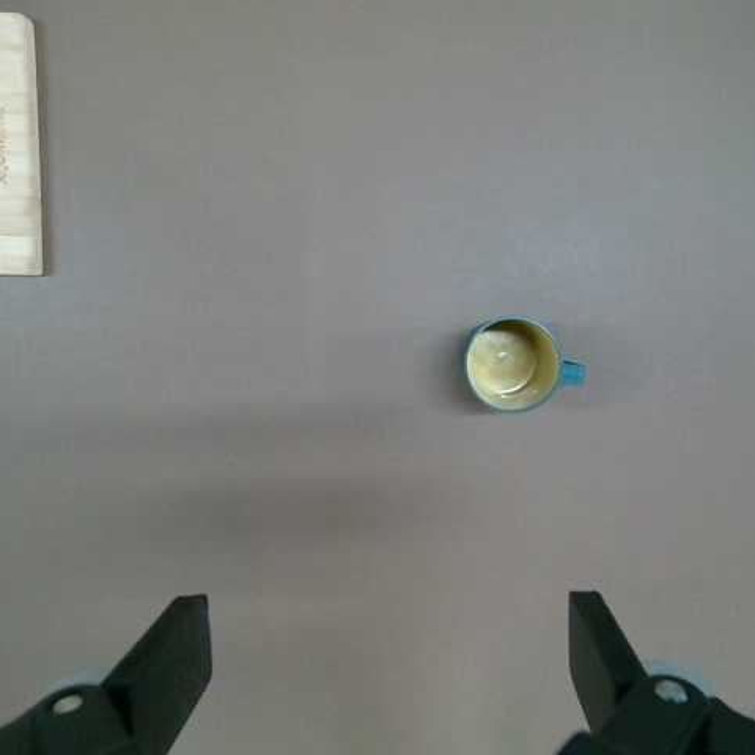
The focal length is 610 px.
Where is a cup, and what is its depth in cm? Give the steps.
Pixel: (515, 365)
Edges: (469, 386), (556, 341)
Apparent size = sqrt((556 - 469)**2 + (386 - 341)**2) = 98 px
True size ~ 9.2 cm
Depth = focal length * true size / apparent size = 610 * 9.2 / 98 = 57.3 cm
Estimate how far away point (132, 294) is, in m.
0.60
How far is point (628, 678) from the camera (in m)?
0.11
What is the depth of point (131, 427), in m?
0.61
